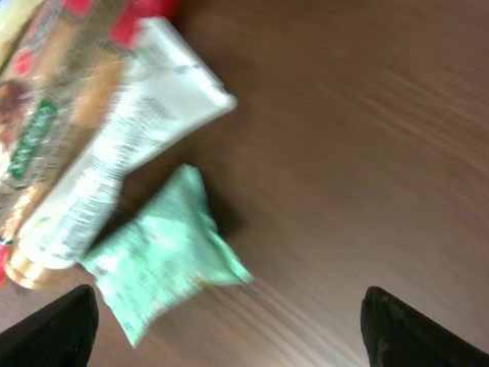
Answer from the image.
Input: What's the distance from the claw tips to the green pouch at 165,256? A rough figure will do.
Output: 14 cm
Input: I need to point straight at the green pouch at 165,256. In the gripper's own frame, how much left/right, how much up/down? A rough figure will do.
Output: left 4 cm, then down 7 cm
